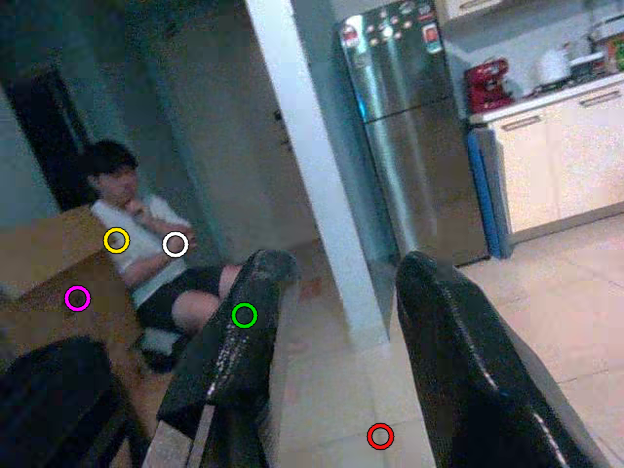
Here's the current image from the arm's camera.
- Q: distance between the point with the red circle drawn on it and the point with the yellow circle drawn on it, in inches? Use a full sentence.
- As the crow flies, the point with the red circle drawn on it to the point with the yellow circle drawn on it is 37.9 inches.
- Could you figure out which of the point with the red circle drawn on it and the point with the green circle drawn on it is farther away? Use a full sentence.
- Of the point with the red circle drawn on it and the point with the green circle drawn on it, the more distant from the viewpoint is the point with the red circle drawn on it.
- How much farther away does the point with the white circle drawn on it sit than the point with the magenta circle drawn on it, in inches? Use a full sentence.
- The point with the white circle drawn on it sits deeper in the scene than the point with the magenta circle drawn on it, by 13.1 inches.
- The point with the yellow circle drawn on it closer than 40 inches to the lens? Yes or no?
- No
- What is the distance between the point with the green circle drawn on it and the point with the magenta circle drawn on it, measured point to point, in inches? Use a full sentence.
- Taking depth into account, the point with the green circle drawn on it and the point with the magenta circle drawn on it are 46.1 inches apart.
